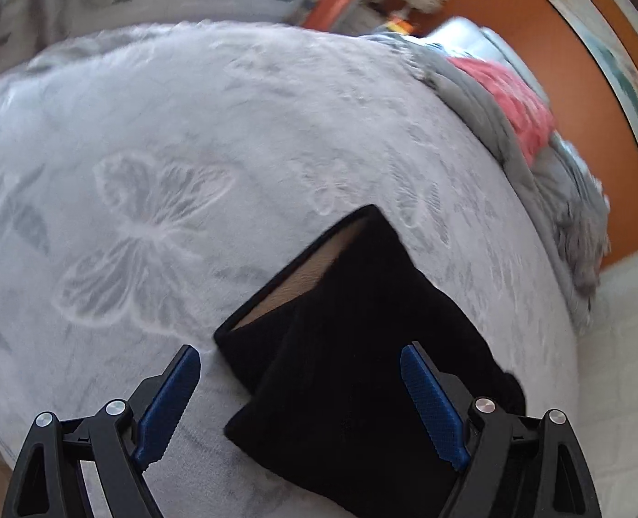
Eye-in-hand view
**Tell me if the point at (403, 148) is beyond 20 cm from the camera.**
Yep.

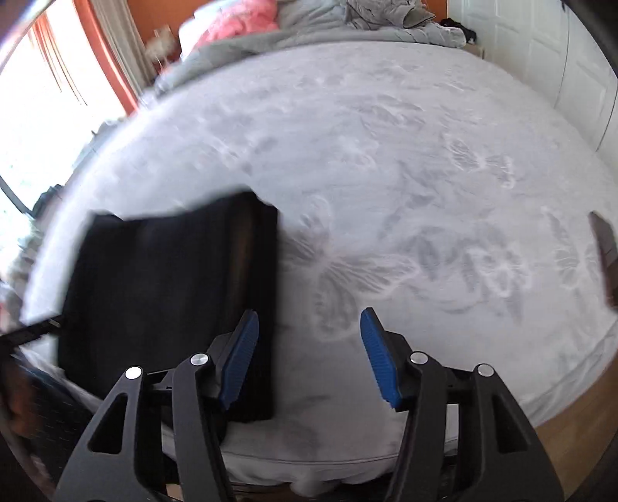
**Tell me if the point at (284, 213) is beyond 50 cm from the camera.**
Nope.

